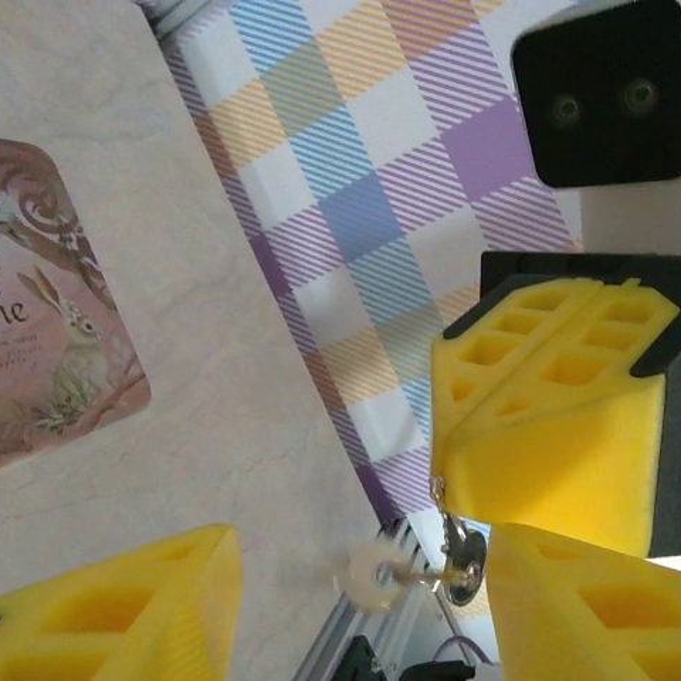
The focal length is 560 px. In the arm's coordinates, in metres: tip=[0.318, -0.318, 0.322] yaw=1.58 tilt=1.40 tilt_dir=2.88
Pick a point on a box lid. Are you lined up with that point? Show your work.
Box lid: pixel (13, 327)
Spot straight below the gripper: left of the image
Error right in the image ≈ -0.008 m, after correcting for the viewing angle (in raw pixels, the point is right of the landing spot)
Error up in the image ≈ 0.170 m
Image right, in the arm's axes = (cos(yaw), sin(yaw)) = (cos(1.58), sin(1.58)) = (-0.009, 1.000)
Image up, in the arm's axes = (-sin(yaw), cos(yaw)) = (-1.000, -0.009)
Move = error right * image right + error up * image up = -0.008 * (-0.009, 1.000) + 0.170 * (-1.000, -0.009) = (-0.170, -0.010) m
New position = tip + move = (0.318, -0.318) + (-0.170, -0.010) = (0.148, -0.328) m
Distance to move = sqrt((-0.170)^2 + (-0.010)^2) = 0.170 m
Lined up (within 0.02 m)? 0.170 >= 0.02, so no
